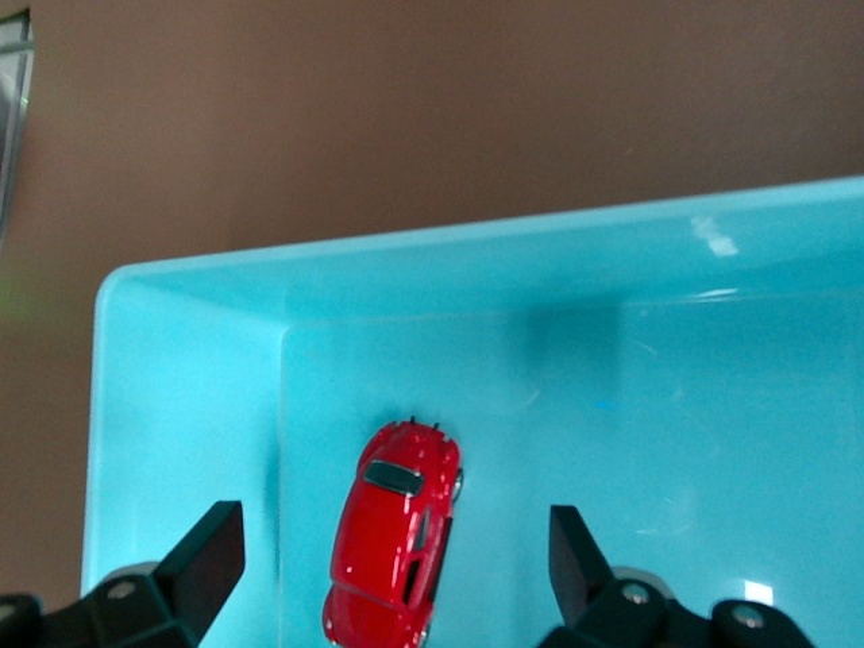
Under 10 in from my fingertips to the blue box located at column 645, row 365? yes
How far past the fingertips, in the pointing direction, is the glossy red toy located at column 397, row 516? 0.058 m
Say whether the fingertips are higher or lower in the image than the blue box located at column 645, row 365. lower
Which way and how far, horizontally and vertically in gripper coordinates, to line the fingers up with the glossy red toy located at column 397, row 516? left 0.005 m, down 0.029 m
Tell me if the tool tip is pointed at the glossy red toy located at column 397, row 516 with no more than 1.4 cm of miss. no
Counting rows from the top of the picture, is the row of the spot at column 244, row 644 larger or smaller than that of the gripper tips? larger
